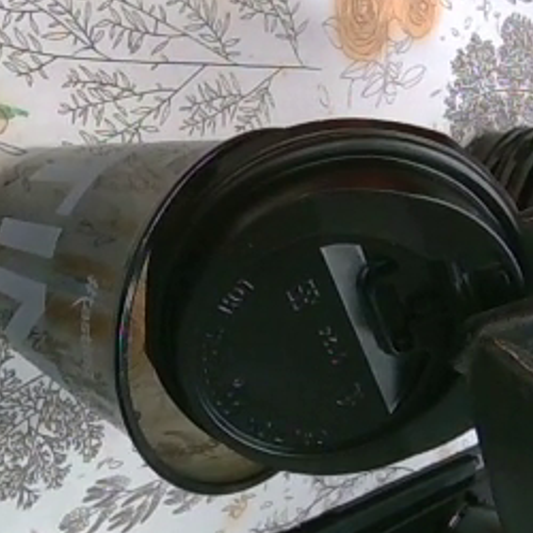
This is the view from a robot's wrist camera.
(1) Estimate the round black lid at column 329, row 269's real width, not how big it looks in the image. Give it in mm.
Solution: 78 millimetres
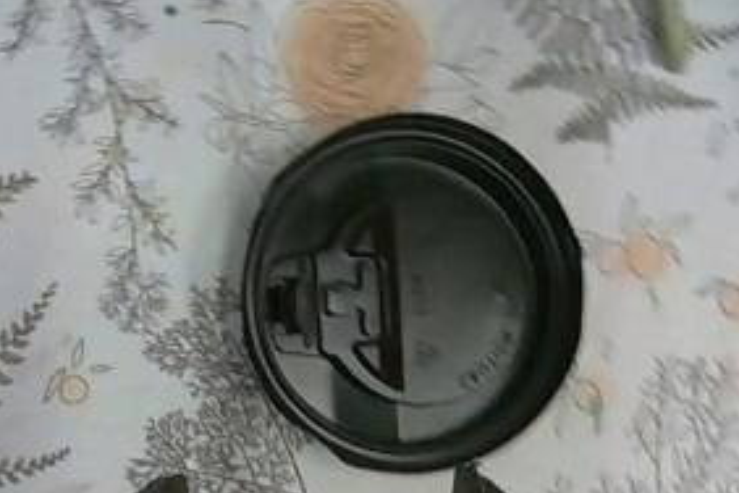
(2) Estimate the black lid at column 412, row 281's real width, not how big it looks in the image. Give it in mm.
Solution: 89 millimetres
